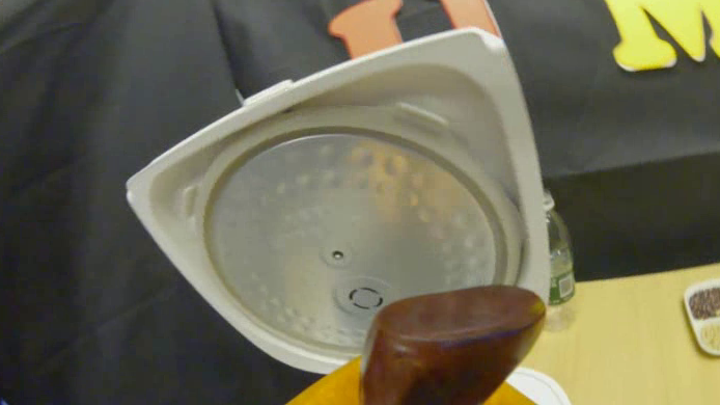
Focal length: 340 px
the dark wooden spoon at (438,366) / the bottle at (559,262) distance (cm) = 37.9
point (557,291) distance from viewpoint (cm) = 36.6
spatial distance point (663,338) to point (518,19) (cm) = 59.4
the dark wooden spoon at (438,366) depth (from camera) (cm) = 5.4
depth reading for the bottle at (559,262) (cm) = 35.2
